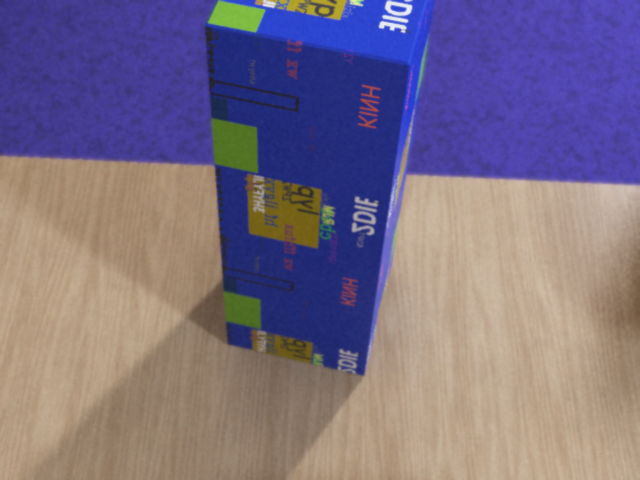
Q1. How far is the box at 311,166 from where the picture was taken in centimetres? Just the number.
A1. 36

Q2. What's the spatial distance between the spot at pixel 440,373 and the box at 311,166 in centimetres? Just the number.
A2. 16

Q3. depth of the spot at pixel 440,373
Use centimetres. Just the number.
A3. 48

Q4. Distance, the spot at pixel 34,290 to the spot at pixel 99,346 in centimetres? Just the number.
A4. 5

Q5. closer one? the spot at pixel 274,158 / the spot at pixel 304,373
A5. spot at pixel 274,158

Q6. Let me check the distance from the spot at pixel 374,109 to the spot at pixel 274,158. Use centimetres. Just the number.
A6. 5

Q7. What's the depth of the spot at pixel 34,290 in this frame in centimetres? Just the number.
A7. 50

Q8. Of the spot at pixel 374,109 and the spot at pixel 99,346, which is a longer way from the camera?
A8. spot at pixel 99,346

